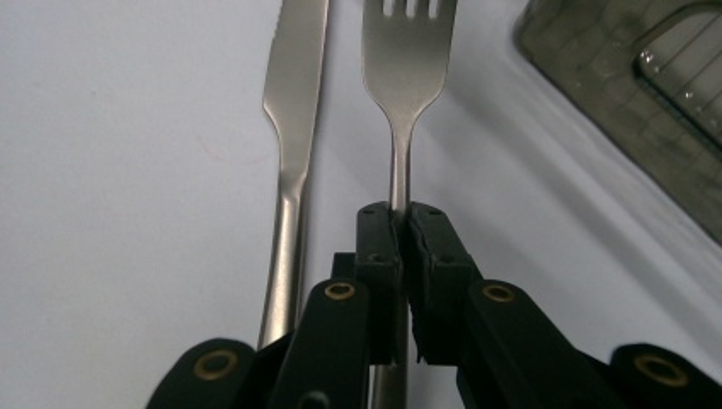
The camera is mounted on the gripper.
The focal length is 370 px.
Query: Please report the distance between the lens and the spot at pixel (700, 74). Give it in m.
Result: About 0.133m
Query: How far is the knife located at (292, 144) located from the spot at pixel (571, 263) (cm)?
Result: About 10.8cm
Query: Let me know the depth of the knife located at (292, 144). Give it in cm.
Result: About 13.4cm
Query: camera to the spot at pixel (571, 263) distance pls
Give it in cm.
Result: About 13.0cm
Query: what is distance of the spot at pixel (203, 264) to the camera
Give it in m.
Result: About 0.134m
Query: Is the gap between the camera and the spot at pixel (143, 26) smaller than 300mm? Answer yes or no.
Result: Yes
